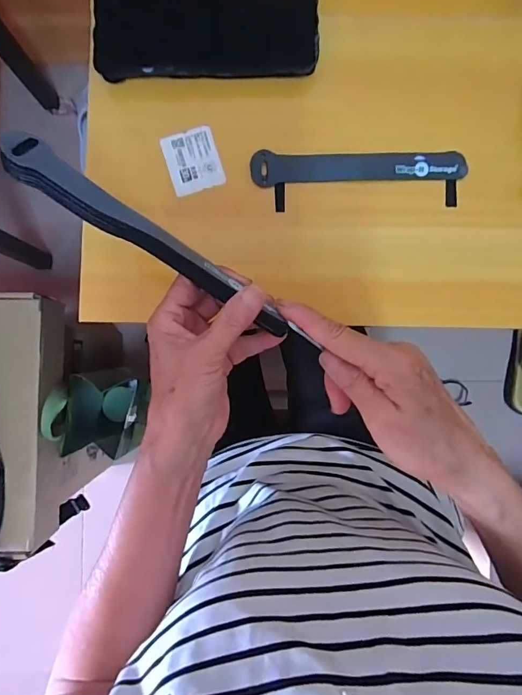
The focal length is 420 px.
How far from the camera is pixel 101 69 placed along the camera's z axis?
0.379m

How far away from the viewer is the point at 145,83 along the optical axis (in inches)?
15.57

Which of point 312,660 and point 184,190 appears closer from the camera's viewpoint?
point 312,660

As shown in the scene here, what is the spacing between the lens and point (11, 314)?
1.722 ft

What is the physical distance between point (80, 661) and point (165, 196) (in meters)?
0.362

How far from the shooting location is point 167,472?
26.0 centimetres

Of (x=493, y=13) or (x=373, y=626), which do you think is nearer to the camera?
(x=373, y=626)

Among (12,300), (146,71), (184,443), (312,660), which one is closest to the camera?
(312,660)

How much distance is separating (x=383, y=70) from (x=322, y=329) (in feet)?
1.084

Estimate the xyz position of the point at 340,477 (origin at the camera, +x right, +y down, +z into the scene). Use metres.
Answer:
(0.073, 0.120, 0.396)

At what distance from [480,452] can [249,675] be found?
0.165 meters

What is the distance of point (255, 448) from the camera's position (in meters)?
0.437

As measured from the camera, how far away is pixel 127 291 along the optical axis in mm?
426

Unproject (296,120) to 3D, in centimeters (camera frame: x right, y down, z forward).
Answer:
(3.5, -22.5, 40.8)

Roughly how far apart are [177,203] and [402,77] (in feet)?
0.881

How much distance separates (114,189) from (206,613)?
13.29 inches

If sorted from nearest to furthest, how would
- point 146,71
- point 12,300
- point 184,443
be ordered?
point 184,443 < point 146,71 < point 12,300

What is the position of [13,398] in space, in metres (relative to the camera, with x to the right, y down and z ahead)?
(-0.311, 0.064, 0.525)

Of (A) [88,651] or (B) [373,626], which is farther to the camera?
(A) [88,651]

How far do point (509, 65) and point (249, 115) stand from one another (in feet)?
0.881

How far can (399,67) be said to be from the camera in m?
0.423

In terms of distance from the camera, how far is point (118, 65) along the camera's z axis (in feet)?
1.266

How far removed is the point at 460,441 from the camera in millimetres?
238
